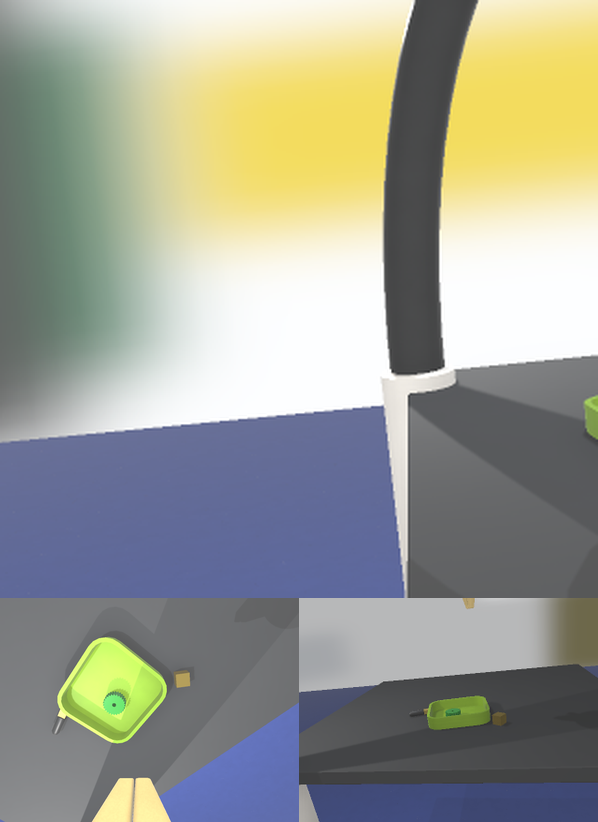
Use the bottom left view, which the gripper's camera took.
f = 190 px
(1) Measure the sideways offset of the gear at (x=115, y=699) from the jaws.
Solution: Roughly 4.6 centimeters to the left for the gear at (x=115, y=699).
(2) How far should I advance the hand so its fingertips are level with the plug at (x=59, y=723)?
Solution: 23.3 centimeters ahead.
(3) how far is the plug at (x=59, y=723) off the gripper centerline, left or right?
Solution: Just about 15.2 centimeters to the left.
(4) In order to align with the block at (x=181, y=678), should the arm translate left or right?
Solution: Pretty sure it's right.
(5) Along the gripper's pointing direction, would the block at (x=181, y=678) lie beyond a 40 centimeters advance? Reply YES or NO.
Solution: NO.
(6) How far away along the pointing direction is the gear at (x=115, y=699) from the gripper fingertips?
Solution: 23.0 centimeters.
